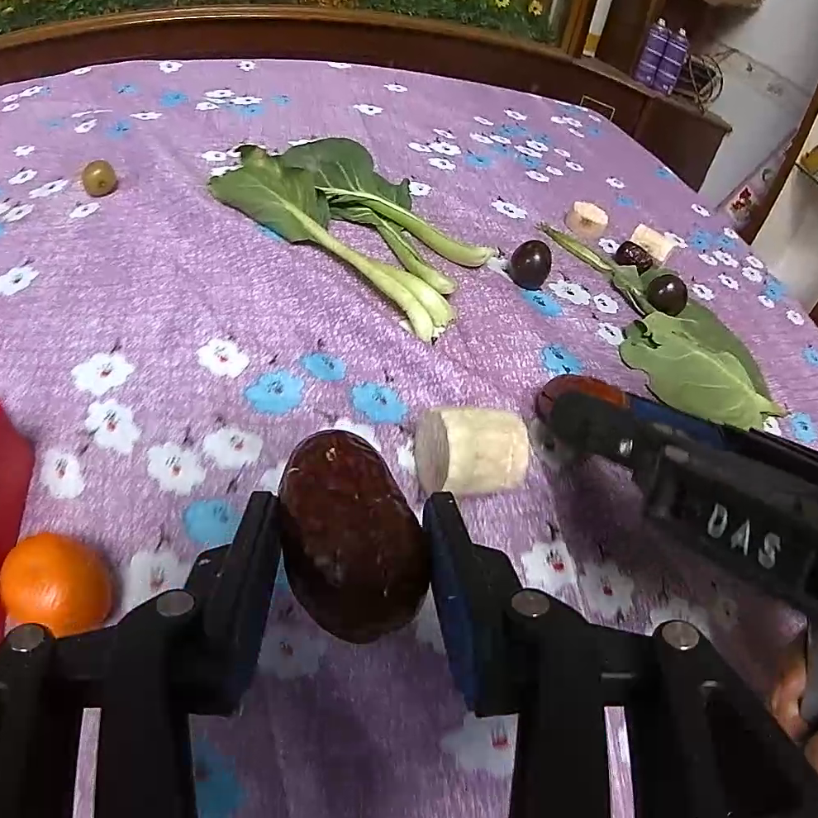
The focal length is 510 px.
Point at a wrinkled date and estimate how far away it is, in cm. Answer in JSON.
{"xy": [352, 538], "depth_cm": 9.9}
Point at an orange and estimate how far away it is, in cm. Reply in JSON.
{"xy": [54, 579], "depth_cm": 11.2}
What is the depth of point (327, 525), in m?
0.102
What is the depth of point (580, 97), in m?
1.174
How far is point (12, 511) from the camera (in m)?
0.139
